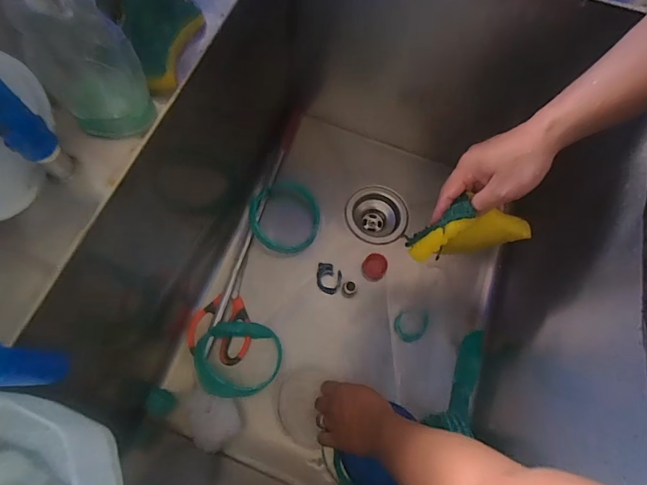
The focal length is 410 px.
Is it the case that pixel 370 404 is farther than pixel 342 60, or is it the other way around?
pixel 342 60

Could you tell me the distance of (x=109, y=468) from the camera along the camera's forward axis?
24.9 cm

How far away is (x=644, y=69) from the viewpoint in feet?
1.148

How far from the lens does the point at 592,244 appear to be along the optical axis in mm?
571

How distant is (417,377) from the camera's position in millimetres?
758

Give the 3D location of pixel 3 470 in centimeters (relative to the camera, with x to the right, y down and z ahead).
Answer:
(-19.0, 13.4, 24.3)

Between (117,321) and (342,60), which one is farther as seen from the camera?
(342,60)

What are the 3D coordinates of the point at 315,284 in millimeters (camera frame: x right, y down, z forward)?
(-15, 69, 701)

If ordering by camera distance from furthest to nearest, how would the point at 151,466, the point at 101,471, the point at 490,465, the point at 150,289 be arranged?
the point at 150,289 → the point at 151,466 → the point at 490,465 → the point at 101,471

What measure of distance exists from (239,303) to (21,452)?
42.7cm

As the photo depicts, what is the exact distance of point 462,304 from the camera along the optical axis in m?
0.922

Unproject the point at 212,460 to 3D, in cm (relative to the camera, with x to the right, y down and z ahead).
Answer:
(-16.4, 31.7, 61.3)

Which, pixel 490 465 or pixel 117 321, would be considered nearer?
pixel 490 465

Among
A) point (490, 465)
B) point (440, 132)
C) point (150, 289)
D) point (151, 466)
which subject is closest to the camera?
point (490, 465)

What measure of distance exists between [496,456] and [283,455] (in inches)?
14.40

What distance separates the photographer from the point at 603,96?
1.209 ft

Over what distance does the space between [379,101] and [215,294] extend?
0.452 meters

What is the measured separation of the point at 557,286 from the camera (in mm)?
605

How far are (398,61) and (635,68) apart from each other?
15.33 inches

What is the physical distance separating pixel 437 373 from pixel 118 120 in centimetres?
67.2

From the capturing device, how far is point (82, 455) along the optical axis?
9.66 inches

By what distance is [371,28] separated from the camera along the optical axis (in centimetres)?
64.3

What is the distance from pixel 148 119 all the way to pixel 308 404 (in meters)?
0.493
